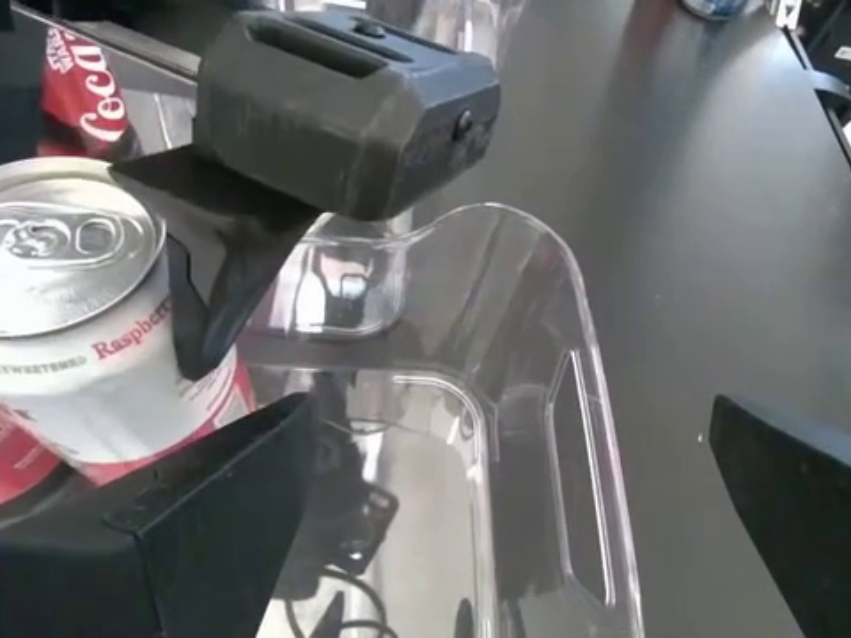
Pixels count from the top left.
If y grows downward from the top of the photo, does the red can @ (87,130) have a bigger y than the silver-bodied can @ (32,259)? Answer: No
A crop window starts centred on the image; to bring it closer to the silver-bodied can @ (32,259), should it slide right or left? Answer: Left
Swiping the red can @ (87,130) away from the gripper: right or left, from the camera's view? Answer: Left
